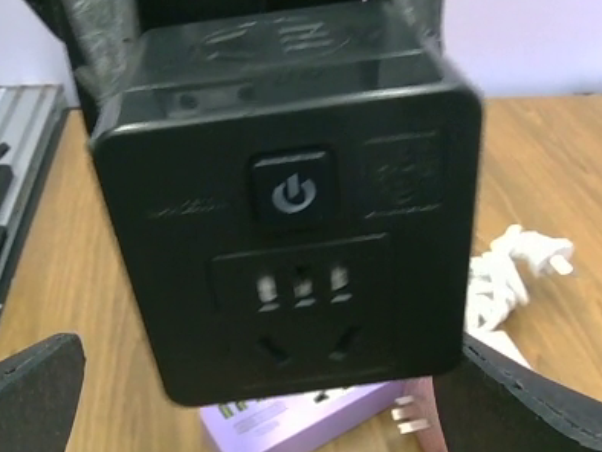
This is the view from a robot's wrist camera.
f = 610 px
Query: To describe the power button at (x=295, y=185) compared to the black cube-shaped plug adapter in real life, which word is accurate, bigger or smaller?
Result: Smaller
Query: True or false: the power button at (x=295, y=185) is not smaller than the black cube-shaped plug adapter in real life?
Result: False
